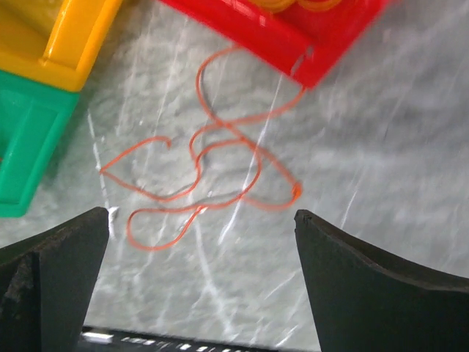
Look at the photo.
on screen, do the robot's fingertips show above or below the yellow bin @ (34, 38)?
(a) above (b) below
(b) below

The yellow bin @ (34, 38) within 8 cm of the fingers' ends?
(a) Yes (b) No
(b) No

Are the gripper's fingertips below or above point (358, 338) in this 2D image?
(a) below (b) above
(b) above

